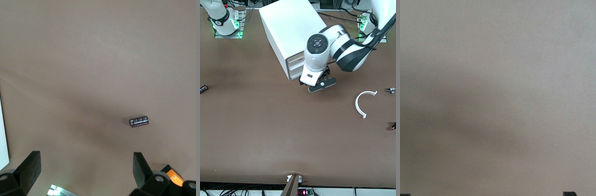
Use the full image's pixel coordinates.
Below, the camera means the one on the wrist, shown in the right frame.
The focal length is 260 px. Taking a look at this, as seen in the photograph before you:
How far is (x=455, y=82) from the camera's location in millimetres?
363

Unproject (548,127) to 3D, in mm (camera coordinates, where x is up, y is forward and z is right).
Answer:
(-41, 363, 72)

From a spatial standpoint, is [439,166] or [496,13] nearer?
[496,13]

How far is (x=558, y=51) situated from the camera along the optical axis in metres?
0.345

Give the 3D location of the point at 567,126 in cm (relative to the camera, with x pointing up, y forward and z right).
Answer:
(-4.0, 36.1, 9.9)

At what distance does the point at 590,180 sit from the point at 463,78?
9.33 inches

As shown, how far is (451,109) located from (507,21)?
0.146 m

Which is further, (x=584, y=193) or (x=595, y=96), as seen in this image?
(x=584, y=193)

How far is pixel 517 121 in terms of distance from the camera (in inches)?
14.39

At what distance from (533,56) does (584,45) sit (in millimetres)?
69

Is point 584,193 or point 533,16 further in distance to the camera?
point 584,193

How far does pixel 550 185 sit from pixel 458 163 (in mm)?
141

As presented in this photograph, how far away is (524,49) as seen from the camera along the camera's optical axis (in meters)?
0.348

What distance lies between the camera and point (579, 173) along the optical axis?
14.60 inches

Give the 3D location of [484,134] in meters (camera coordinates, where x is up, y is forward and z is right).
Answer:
(-0.053, 0.373, -0.020)

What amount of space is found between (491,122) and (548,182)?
0.124 metres

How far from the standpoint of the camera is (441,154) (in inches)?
15.11

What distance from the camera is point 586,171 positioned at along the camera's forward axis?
369 mm

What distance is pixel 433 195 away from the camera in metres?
0.396

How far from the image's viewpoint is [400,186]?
1.306ft

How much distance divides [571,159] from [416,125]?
233 millimetres
